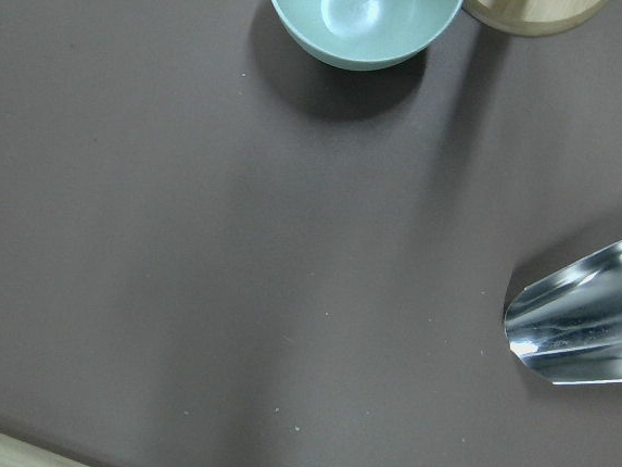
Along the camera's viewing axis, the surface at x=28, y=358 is 0.35 m out.
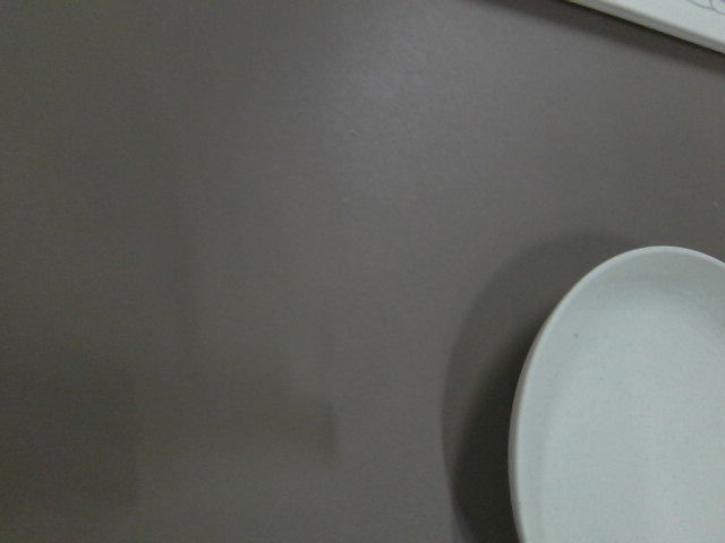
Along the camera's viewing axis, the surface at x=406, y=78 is 0.28 m out.
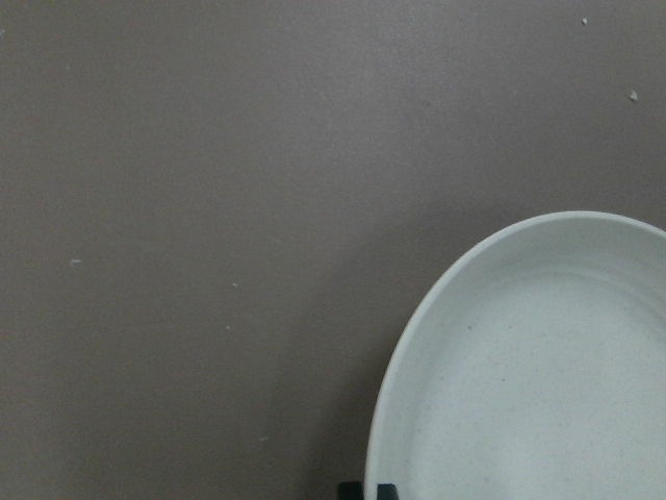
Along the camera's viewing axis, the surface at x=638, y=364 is 0.21 m out.
